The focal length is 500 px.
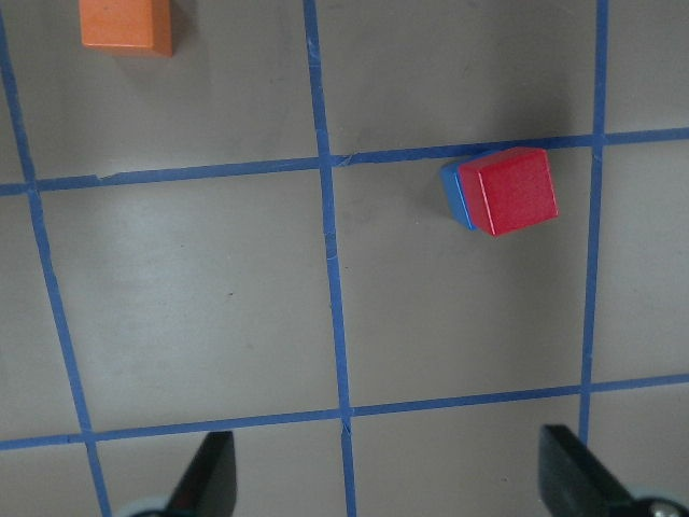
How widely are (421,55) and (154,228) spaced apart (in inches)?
10.55

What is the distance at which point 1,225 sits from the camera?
42.4cm

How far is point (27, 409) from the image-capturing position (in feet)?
1.53

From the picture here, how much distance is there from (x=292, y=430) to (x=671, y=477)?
403mm

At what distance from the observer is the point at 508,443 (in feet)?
1.65

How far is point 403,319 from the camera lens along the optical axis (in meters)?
0.47

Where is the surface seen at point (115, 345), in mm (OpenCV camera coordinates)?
(-210, 79, 456)

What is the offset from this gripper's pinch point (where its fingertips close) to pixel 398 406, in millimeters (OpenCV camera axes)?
(39, 86, 327)

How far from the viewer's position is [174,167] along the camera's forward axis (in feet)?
1.38

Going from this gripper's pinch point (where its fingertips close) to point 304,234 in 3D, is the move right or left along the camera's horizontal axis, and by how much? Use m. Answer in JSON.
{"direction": "left", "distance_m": 0.049}

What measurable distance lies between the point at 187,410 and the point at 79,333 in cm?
12.2

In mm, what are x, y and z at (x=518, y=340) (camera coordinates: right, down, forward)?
(163, 78, 477)

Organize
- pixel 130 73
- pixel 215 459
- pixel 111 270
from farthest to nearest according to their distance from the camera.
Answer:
pixel 111 270 > pixel 130 73 > pixel 215 459

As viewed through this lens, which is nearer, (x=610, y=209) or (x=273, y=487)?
(x=610, y=209)

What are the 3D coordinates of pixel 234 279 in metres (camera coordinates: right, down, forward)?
(-0.100, 0.019, 0.447)

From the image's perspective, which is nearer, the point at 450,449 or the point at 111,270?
the point at 111,270

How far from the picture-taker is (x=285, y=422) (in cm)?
48.5

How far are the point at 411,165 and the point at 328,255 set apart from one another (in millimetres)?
107

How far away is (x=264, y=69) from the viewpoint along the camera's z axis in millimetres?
405

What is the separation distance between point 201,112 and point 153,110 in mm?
39

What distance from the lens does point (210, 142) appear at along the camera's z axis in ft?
1.37

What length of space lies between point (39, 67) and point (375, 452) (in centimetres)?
45.2

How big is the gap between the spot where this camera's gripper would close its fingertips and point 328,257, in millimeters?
294

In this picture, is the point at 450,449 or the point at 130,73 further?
the point at 450,449

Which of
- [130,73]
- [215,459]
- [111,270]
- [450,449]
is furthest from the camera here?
[450,449]

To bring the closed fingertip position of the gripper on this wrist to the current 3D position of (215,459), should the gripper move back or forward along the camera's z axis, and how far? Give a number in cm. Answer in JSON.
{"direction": "back", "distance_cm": 3.3}

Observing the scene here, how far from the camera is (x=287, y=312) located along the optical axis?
1.500 ft
